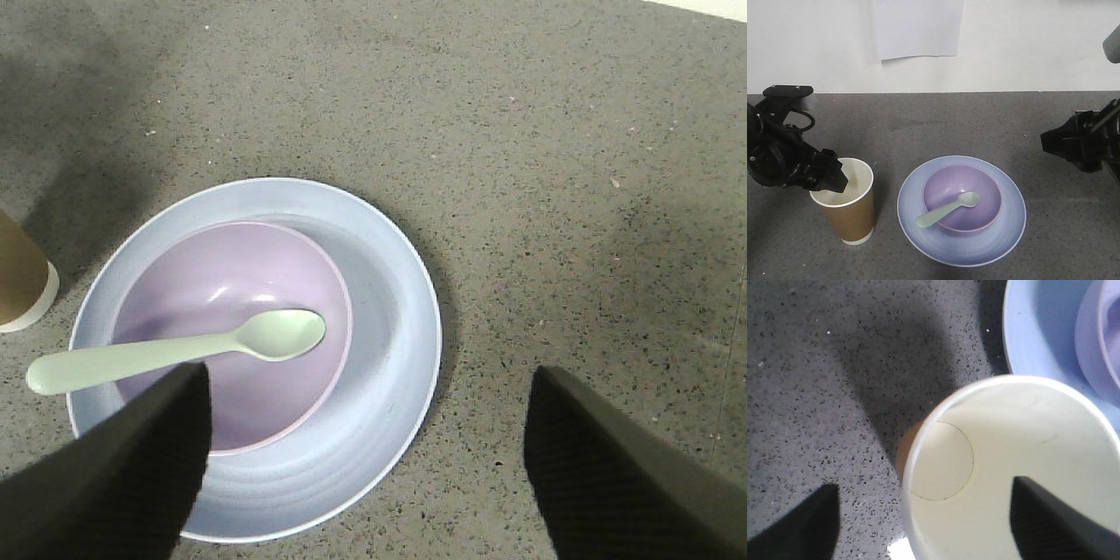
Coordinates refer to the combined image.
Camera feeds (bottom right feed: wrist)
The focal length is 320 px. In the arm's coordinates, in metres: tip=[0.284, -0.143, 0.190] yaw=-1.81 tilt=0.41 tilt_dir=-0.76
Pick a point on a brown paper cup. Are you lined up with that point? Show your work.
Brown paper cup: pixel (1014, 466)
Where the gripper would land: (894, 465)
Error right in the image ≈ 0.062 m
Error up in the image ≈ 0.004 m
Image right, in the arm's axes = (cos(yaw), sin(yaw)) = (cos(-1.81), sin(-1.81)) = (-0.237, -0.972)
Image up, in the arm's axes = (-sin(yaw), cos(yaw)) = (0.972, -0.237)
Move = error right × image right + error up × image up = 0.062 × (-0.237, -0.972) + 0.004 × (0.972, -0.237) = (-0.011, -0.061) m
New position = tip + move = (0.284, -0.143) + (-0.011, -0.061) = (0.273, -0.204) m
Length of the move = √((-0.011)² + (-0.061)²) = 0.062 m
Lined up (within 0.02 m)? 0.062 ≥ 0.02, so no
